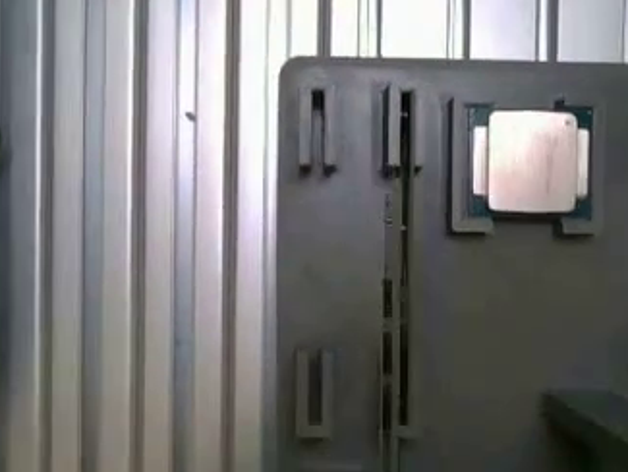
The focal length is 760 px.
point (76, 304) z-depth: 13.1 inches
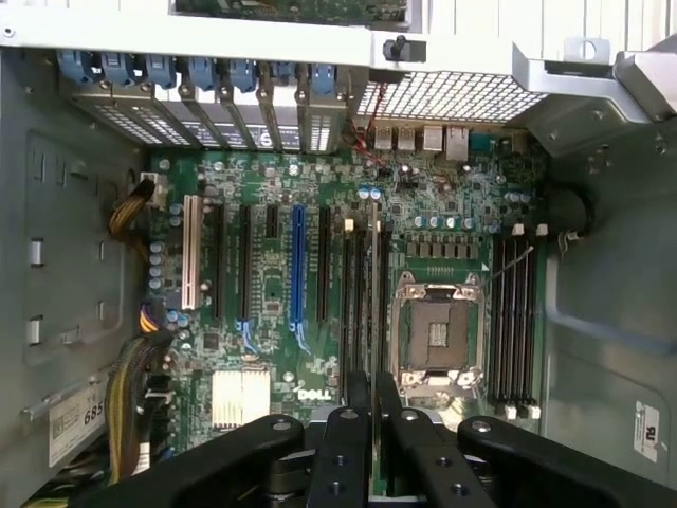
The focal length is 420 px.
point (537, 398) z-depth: 13.6 inches
